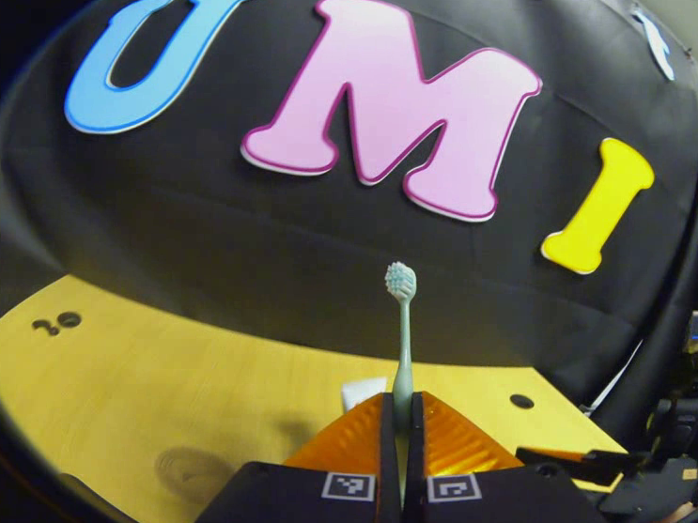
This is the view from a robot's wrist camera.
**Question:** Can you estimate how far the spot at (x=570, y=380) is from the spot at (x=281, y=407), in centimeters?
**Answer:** It comes to 75.0 cm.

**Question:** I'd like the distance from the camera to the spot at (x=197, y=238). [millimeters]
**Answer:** 393 mm.

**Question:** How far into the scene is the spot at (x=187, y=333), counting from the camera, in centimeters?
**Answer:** About 45.0 cm from the camera.

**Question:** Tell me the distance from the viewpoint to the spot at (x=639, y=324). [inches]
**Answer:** Somewhere near 20.8 in.

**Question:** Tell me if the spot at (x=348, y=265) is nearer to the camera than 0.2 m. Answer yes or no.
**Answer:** No.

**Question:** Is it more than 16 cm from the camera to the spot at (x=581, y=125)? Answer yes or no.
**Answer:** Yes.

